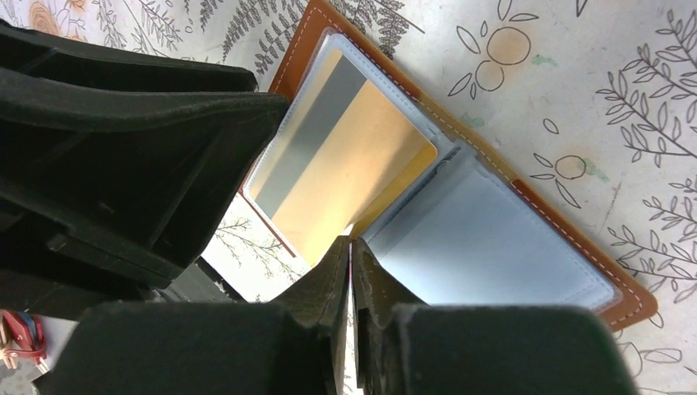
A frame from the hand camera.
Determine whether the surface at [64, 149] is positioned farther from the camera than the surface at [426, 248]. (yes/no) no
From this vantage point, how far off is the surface at [551, 238]? 11.7 cm
So how far is the surface at [551, 238] from the surface at [480, 90]? 5.4 cm
Could you estimate how far the surface at [480, 90] is from the camera? 11.9 cm
Could you work out the distance between the surface at [234, 179] and the surface at [444, 187]? 8.1 cm
From the camera, how far is the surface at [444, 187]? 12.9 cm
Looking at this photo, what's the depth of the surface at [234, 179]? 14.1 cm
Is the surface at [395, 109] less than 7 cm from the camera? (yes/no) no
